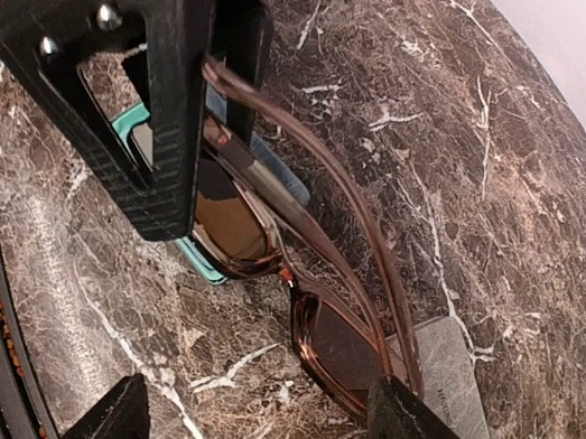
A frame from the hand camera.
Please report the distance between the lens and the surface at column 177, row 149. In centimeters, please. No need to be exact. 9cm from the camera.
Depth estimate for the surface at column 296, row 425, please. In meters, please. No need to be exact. Depth: 0.26m.
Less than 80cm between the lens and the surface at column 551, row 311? Yes
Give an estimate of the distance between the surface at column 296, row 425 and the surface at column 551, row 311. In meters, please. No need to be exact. It comes to 0.29m.
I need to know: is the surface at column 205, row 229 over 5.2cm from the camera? Yes
